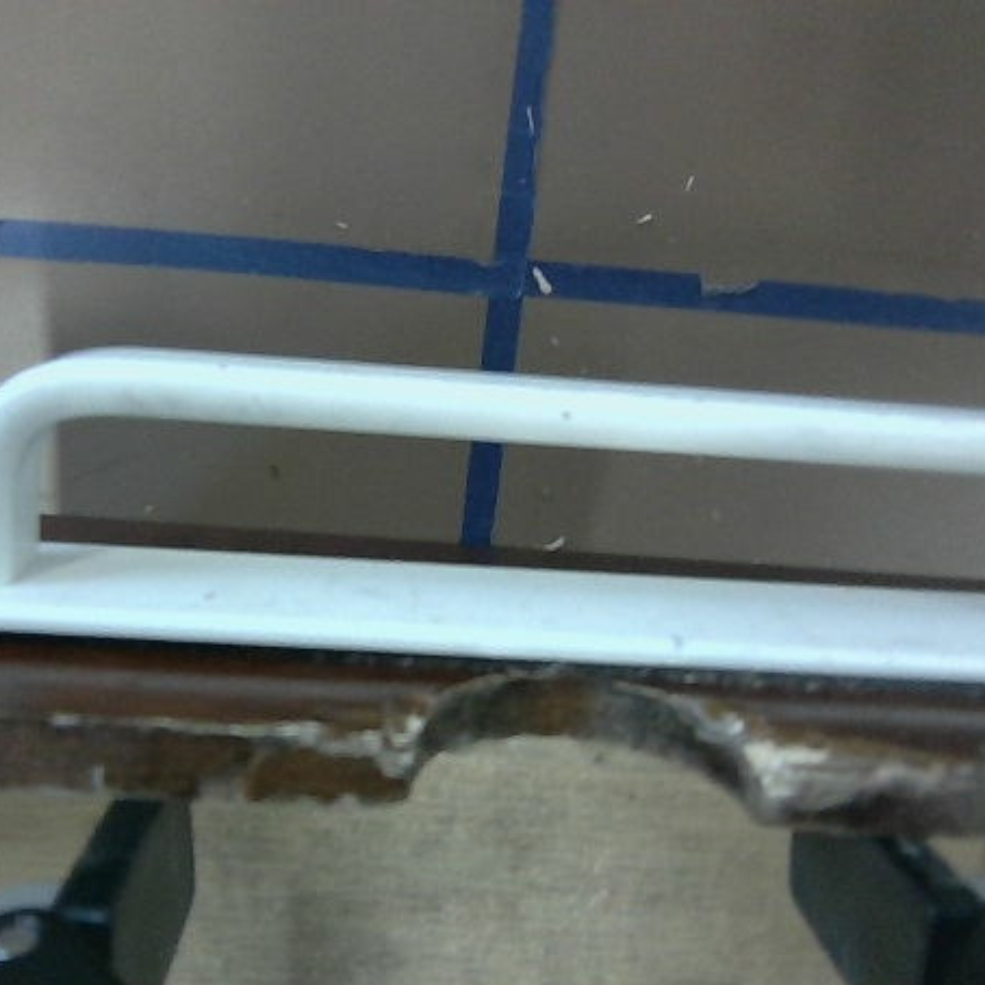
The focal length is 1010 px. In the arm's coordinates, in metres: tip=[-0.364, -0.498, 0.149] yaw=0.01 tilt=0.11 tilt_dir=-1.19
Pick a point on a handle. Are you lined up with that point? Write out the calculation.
Handle: pixel (111, 380)
Spot straight below the gripper: (449, 493)
Error right in the picture ≈ -0.043 m
Error up in the picture ≈ 0.067 m
Picture right, in the arm's axes = (cos(yaw), sin(yaw)) = (cos(0.01), sin(0.01)) = (1.000, 0.010)
Picture up, in the arm's axes = (-sin(yaw), cos(yaw)) = (-0.010, 1.000)
Move = error right * picture right + error up * picture up = -0.043 * (1.000, 0.010) + 0.067 * (-0.010, 1.000) = (-0.044, 0.067) m
Goal = tip + move = (-0.364, -0.498) + (-0.044, 0.067) = (-0.408, -0.431) m
Distance to move = sqrt((-0.044)^2 + 0.067^2) = 0.080 m
Lined up (within 0.02 m)? 0.080 >= 0.02, so no
